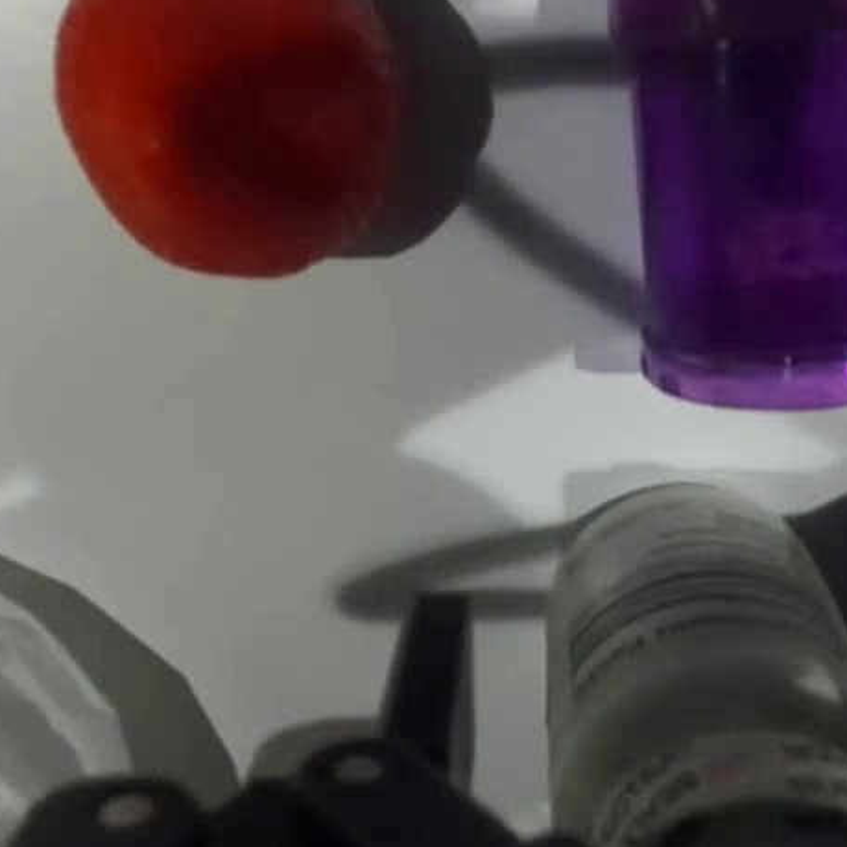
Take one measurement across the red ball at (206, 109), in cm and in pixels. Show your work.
True size: about 4.1 cm
Edge pixels: (85, 171), (382, 22)
Size in pixels = sqrt((382 - 85)^2 + (171 - 22)^2) = 332 px
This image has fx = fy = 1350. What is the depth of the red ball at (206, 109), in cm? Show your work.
Distance = focal length * true size / size in pixels = 1350 * 4.1 / 332 = 16.7 cm
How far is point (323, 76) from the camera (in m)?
0.16
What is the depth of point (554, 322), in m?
0.21
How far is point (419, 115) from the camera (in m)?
0.20
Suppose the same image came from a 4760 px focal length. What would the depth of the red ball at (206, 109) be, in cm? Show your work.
Distance = focal length * true size / size in pixels = 4760 * 4.1 / 332 = 58.8 cm
